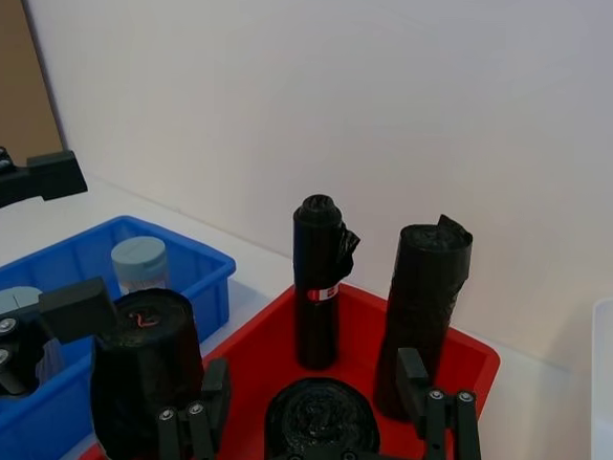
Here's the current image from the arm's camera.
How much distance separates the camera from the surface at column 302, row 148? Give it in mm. Depth: 458 mm.
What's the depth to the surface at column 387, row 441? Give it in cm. 32.0 cm from the camera.
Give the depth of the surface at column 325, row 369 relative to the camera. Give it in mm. Approximately 377 mm.
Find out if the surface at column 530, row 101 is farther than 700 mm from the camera nope
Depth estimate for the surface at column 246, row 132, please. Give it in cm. Close to 49.5 cm.
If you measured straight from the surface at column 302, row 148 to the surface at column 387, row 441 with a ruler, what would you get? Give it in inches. approx 11.7 in
